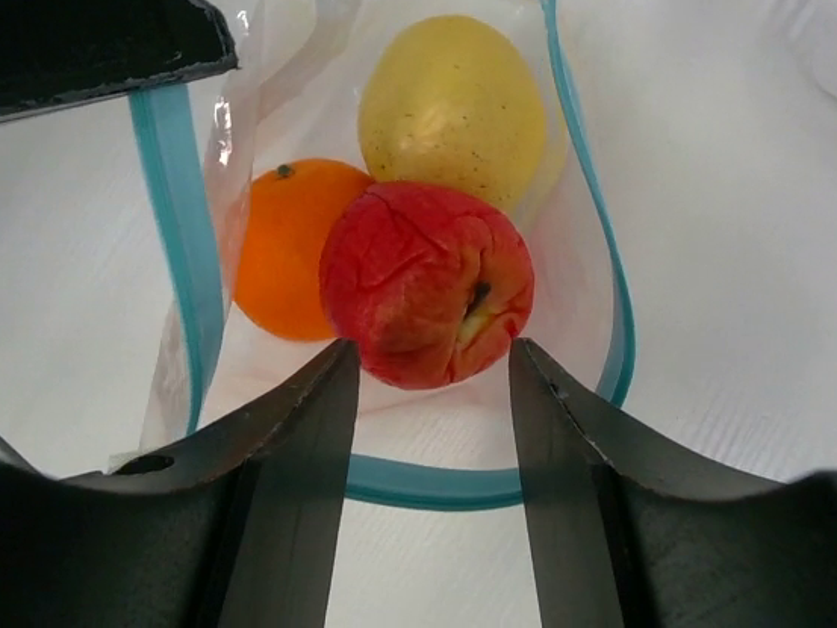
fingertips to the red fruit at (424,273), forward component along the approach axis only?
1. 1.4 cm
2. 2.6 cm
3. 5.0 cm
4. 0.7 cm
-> 2. 2.6 cm
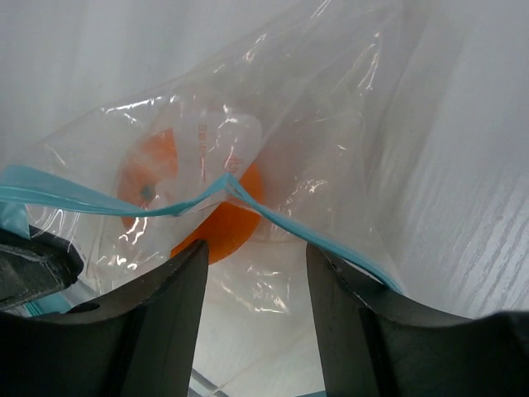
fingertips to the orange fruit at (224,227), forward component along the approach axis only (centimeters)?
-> 1.0 cm
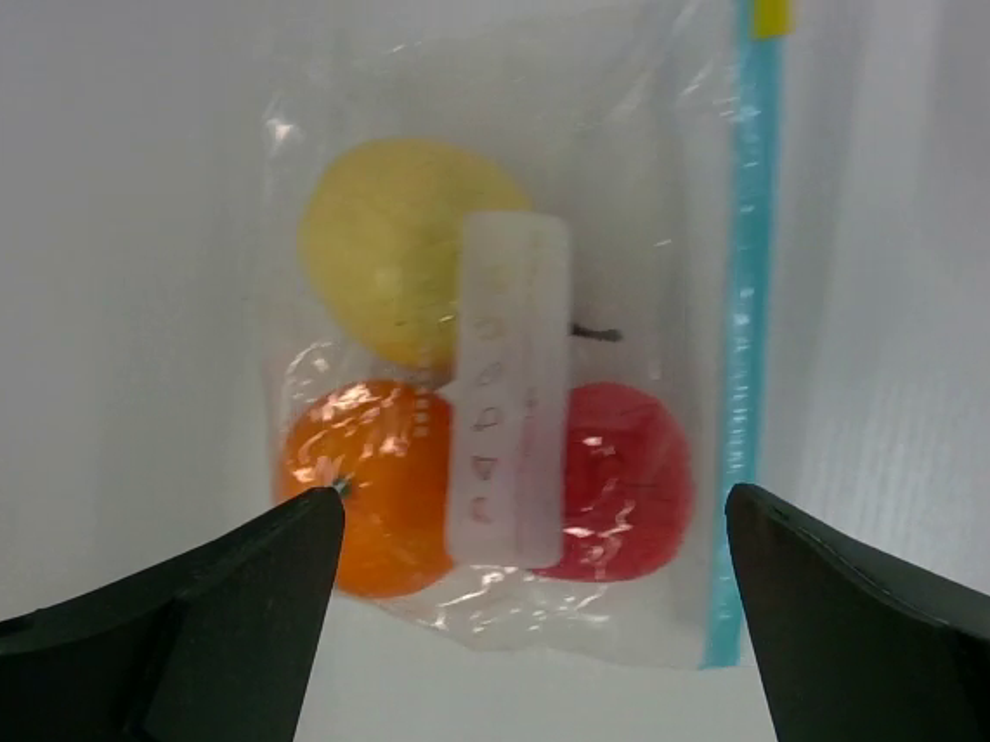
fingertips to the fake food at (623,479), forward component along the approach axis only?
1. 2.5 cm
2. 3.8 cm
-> 2. 3.8 cm
